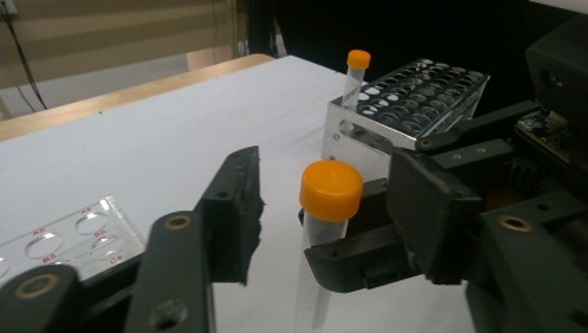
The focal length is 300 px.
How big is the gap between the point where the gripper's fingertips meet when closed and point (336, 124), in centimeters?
22.4

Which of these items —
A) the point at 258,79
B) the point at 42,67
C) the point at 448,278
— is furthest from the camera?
the point at 42,67

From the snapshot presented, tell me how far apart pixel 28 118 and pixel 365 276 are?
530 millimetres

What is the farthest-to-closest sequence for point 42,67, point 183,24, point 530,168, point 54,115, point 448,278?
point 183,24
point 42,67
point 54,115
point 530,168
point 448,278

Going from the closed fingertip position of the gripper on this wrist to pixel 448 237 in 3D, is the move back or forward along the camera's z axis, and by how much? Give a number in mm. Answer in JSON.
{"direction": "back", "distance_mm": 41}

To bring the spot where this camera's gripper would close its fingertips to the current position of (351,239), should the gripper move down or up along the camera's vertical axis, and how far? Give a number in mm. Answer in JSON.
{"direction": "down", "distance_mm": 24}

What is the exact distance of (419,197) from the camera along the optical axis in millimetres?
80

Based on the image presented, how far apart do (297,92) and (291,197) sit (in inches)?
10.24

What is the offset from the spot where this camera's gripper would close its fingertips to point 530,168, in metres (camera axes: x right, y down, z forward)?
(0.085, -0.001, 0.008)

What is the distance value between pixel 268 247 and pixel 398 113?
7.41 inches

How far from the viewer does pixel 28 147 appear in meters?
0.35

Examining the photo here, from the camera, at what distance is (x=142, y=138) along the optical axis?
379 millimetres

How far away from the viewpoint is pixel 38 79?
1.26 metres

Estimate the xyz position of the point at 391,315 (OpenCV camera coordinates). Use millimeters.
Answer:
(71, 108, 217)

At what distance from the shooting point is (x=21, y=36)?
1.17m

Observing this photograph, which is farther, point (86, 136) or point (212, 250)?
point (86, 136)

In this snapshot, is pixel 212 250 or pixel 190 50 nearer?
pixel 212 250

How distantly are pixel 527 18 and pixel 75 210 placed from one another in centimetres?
104.8

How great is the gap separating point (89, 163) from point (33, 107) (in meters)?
1.36

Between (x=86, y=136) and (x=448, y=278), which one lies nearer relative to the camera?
(x=448, y=278)

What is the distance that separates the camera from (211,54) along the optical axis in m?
1.75

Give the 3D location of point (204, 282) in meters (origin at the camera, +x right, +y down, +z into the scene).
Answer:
(-0.016, 0.021, 0.055)

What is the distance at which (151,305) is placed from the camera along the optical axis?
0.162ft

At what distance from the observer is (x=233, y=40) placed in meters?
1.80

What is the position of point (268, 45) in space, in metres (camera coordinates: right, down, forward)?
(-0.132, -0.629, 1.557)

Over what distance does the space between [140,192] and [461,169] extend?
11.25 inches

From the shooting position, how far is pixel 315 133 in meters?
0.41
